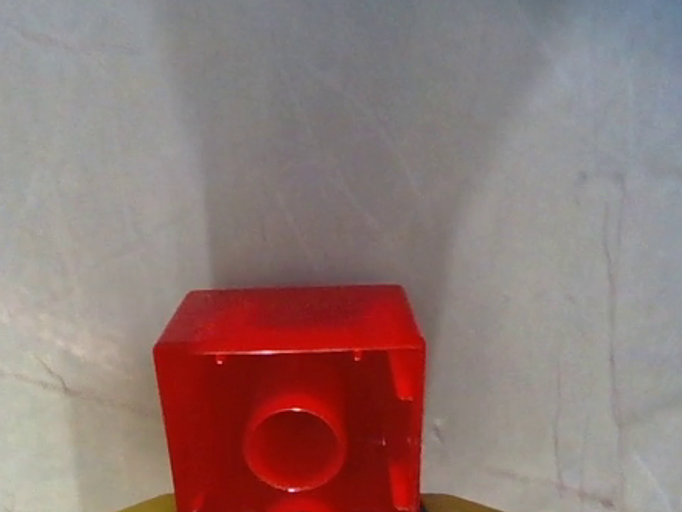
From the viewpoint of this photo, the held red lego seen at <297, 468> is 0.074 meters away.
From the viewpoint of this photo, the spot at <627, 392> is 0.102 meters away.
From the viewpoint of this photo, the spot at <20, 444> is 0.099 meters away.
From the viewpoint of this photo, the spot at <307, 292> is 0.091 meters away.
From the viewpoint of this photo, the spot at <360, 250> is 0.092 meters away.
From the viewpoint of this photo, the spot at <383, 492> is 0.077 meters away.
